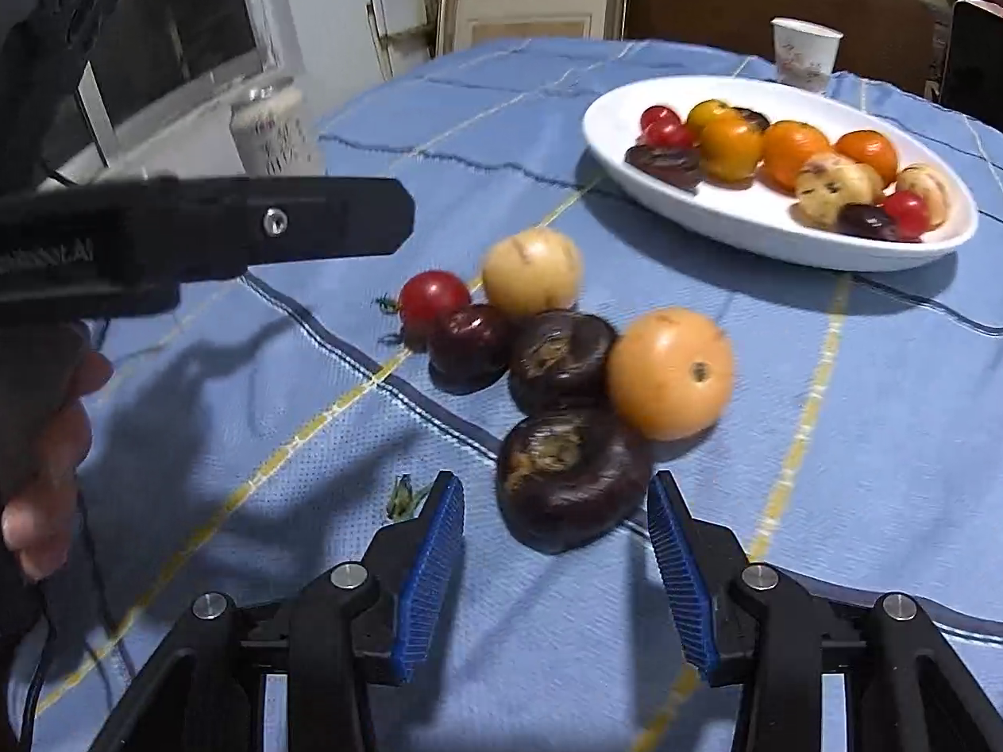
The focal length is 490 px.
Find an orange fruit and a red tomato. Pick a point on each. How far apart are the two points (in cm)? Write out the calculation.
Orange fruit: pixel (670, 373), depth ≈ 14.1 cm
Red tomato: pixel (434, 295), depth ≈ 18.8 cm
Gap across the image ≈ 8.7 cm
Depth gap = 18.8 − 14.1 = 4.7 cm
Total distance = √(gap across the image² + depth gap²) = √(8.7² + 4.7²) = 9.9 cm
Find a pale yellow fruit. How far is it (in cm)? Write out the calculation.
Location: (531, 271)
Edges: (480, 280), (582, 262)
Size in the image = √((582 − 480)² + (280 − 262)²) = 104 px
Physical size ≈ 4.0 cm
Distance from the camera = focal length × physical size ÷ size in the image = 490 × 4.0 ÷ 104 = 18.8 cm
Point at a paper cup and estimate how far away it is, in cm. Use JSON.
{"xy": [805, 44], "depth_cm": 35.3}
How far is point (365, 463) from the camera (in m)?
0.164
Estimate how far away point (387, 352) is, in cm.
20.1
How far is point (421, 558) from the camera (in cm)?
8.4
